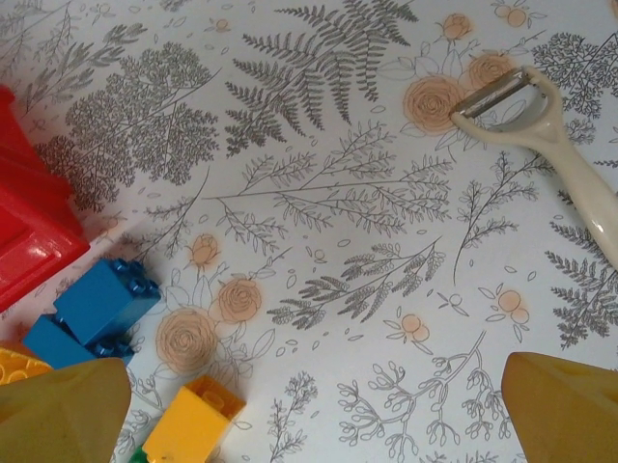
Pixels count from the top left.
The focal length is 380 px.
1. If a person has spotted the peeler at (544, 135), is looking rightward in the picture the right advice for finding the orange-yellow brick at (189, 429)?
no
2. If you rotated the image a full 360 degrees, which side of the peeler at (544, 135) would the orange-yellow brick at (189, 429) be on, left or right?
left
